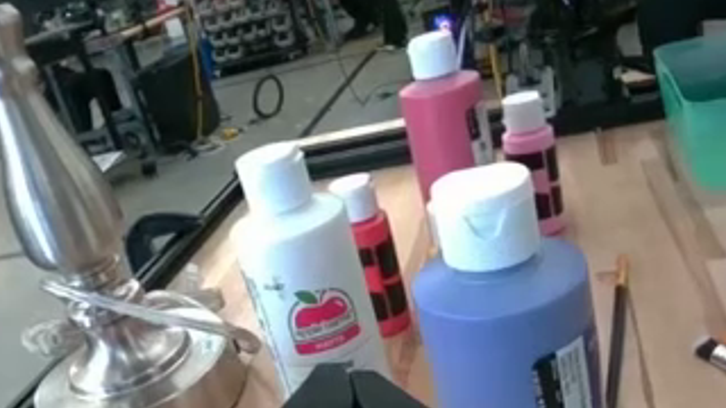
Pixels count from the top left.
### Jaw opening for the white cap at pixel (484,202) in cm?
Roughly 2.9 cm.

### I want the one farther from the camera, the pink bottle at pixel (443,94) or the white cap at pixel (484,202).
The pink bottle.

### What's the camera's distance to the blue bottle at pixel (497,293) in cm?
Roughly 21.1 cm.

